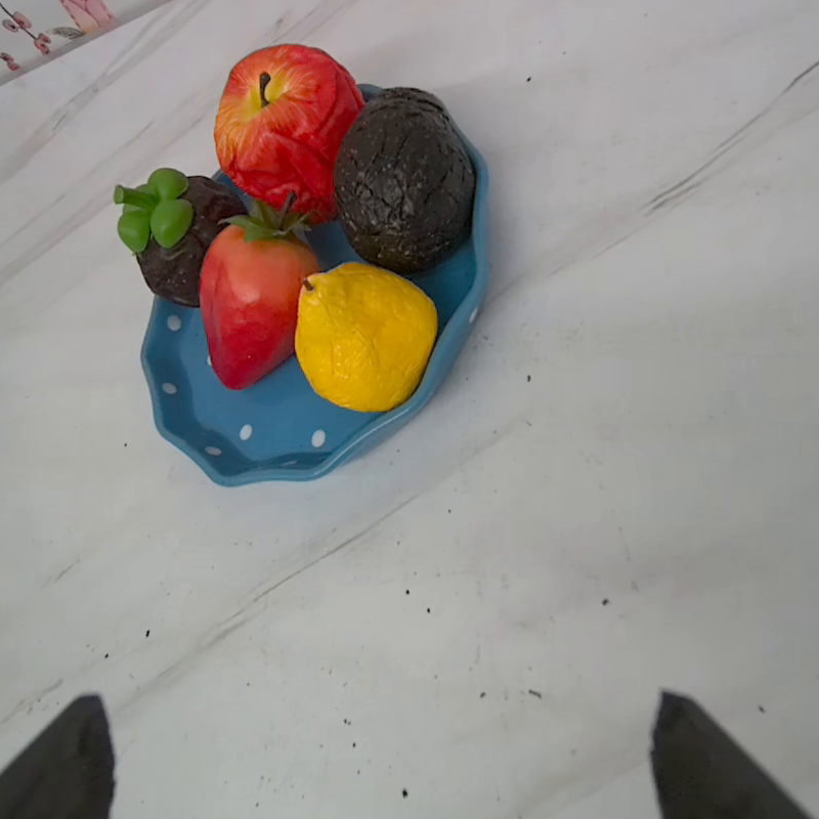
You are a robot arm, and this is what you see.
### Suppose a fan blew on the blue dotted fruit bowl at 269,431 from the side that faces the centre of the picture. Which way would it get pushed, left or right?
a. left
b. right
a. left

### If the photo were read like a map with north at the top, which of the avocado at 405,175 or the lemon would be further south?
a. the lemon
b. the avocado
a. the lemon

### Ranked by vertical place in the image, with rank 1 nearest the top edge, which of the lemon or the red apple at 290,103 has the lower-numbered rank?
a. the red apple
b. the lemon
a. the red apple

